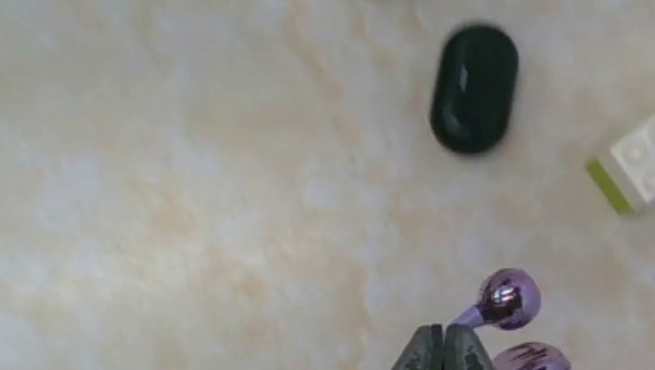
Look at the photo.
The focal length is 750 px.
[request] What distance is there between the spot at (305,350) and the spot at (514,126), in millimetres? Tell me briefly.
[reply] About 153 mm.
[request] What is the distance between the camera and the spot at (245,97), in millimetres? Answer in a sentence.
[reply] The depth is 382 mm.
[request] Along the viewing direction, how far away is the spot at (550,240), in millimetres? Tell me briefly.
[reply] 365 mm.
[request] how far the spot at (245,97) from the spot at (440,47)
Give it in millimetres. Answer in a sentence.
[reply] My estimate is 101 mm.
[request] how far is it the spot at (550,240) to the spot at (42,129)
Give it in millimetres. Tell me briefly.
[reply] approx 250 mm
